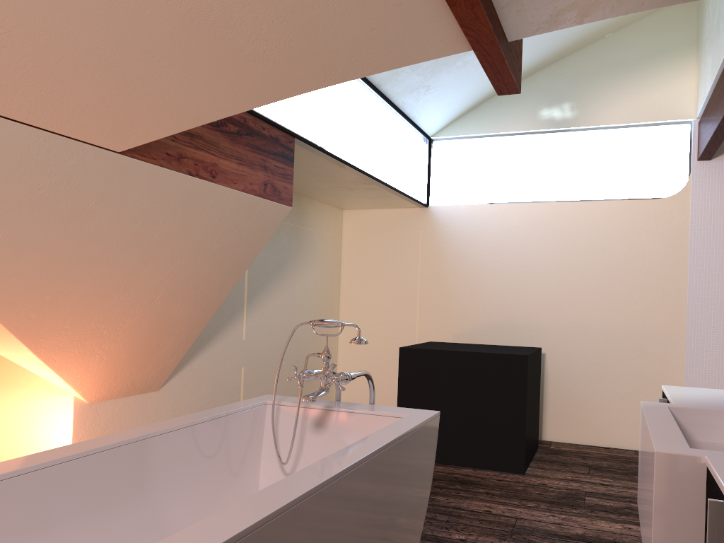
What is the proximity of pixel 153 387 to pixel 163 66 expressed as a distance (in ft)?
6.74

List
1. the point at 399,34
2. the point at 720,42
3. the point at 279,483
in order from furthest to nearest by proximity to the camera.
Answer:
the point at 720,42 > the point at 399,34 > the point at 279,483

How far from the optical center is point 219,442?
2.34 meters

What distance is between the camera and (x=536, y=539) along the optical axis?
9.67 ft

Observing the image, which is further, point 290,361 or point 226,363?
point 290,361

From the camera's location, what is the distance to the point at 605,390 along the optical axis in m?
4.88

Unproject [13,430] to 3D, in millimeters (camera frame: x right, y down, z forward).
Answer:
(-1710, 656, 3076)

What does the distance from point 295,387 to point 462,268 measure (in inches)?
67.3

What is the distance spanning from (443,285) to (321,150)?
2.22 meters

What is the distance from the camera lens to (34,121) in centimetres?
175

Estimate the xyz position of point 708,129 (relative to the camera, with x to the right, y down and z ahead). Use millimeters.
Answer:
(2299, -1113, 4162)

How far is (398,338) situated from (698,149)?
2750 millimetres

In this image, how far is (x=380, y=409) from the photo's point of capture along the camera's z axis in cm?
252

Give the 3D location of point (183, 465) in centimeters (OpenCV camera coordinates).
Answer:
(-61, 58, 214)

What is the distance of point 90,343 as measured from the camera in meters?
2.68

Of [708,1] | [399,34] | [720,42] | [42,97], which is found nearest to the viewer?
[42,97]

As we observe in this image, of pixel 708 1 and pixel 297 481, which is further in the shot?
pixel 708 1

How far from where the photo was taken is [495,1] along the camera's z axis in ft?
7.09

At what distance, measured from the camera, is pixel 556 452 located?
183 inches

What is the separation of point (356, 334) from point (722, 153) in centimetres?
322

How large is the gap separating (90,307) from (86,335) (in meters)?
0.18

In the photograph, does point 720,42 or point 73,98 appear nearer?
point 73,98

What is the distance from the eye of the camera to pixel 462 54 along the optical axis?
4.39m
